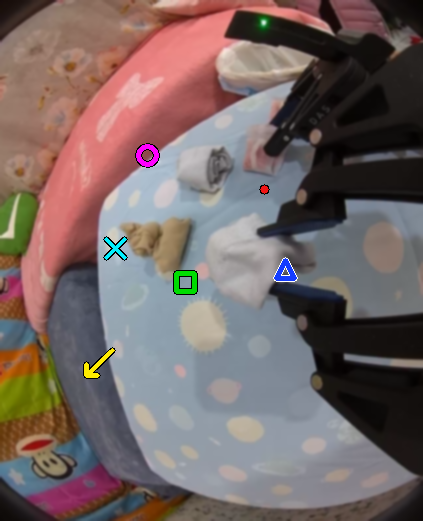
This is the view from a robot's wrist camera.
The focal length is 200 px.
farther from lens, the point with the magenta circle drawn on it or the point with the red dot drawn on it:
the point with the magenta circle drawn on it
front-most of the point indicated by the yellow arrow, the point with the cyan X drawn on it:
the point with the cyan X drawn on it
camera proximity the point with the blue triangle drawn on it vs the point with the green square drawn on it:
the point with the blue triangle drawn on it
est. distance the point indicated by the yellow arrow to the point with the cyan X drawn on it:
37.7 cm
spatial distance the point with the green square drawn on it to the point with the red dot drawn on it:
14.1 cm
